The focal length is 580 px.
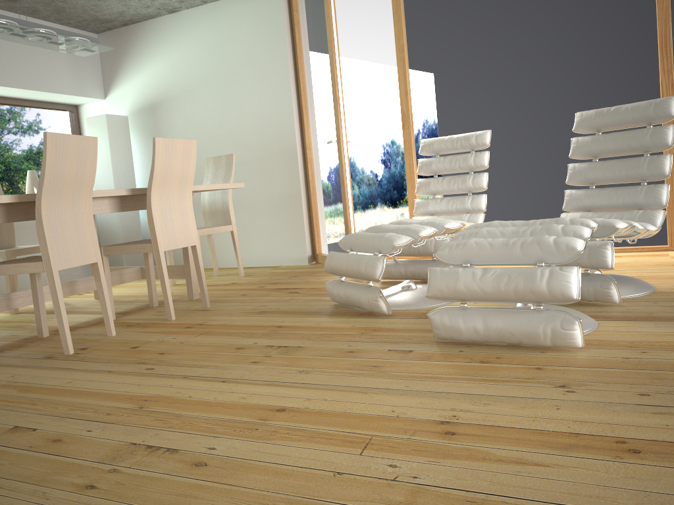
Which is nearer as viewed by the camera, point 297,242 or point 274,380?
point 274,380

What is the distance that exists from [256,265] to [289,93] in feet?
5.24

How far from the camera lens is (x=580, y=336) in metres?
2.02

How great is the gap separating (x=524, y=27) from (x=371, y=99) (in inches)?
914

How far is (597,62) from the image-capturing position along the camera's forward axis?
13.7 feet

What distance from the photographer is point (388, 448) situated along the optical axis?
4.67 ft

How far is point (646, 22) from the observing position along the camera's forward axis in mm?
4027

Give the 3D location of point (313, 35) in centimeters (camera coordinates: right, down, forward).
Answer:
(-19, -160, 468)

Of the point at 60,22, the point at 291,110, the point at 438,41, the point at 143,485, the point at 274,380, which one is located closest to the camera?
the point at 143,485

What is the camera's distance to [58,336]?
3.10 m

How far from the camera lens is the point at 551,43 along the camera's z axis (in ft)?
14.1

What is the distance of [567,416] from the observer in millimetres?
1513

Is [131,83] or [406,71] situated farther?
[131,83]

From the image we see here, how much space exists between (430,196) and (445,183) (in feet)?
1.93

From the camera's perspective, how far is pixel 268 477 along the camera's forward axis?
134 cm

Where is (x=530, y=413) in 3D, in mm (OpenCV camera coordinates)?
(515, 476, 1551)

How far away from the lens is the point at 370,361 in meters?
2.15

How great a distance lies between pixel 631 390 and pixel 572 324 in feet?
1.22

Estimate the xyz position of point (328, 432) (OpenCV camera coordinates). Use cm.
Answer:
(-2, 53, 155)

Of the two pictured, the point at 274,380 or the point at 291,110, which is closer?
the point at 274,380

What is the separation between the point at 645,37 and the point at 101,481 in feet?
14.0

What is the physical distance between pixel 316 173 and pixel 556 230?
2981 millimetres

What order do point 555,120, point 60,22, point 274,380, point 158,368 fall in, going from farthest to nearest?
point 60,22, point 555,120, point 158,368, point 274,380
